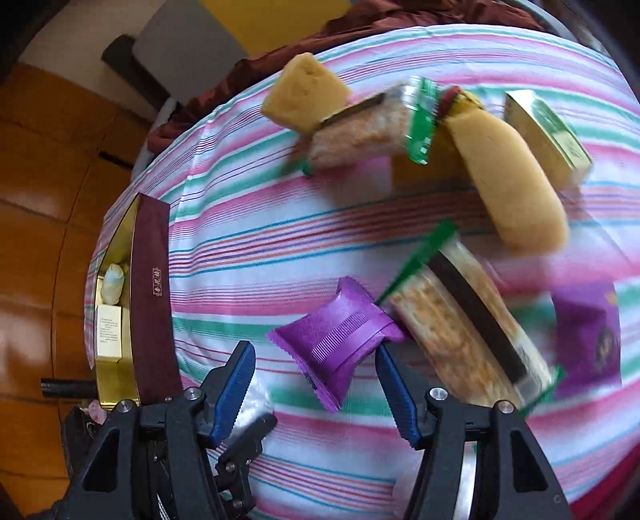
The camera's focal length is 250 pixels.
(1) i need the depth for pixel column 301, row 271
[A] 0.171 m [B] 0.100 m [C] 0.503 m [D] 0.293 m
Solution: [A]
(2) Give the depth of pixel column 294, row 396 relative to the camera.
[A] 0.152 m [B] 0.347 m [C] 0.230 m [D] 0.523 m
Solution: [A]
(3) Which is more close to camera, pixel column 399, row 94 or pixel column 234, row 231?
[A] pixel column 399, row 94 [B] pixel column 234, row 231
Solution: [A]
(4) How far is pixel column 413, row 222 from where the picture was taken?
[A] 0.141 m [B] 0.065 m
Solution: [A]
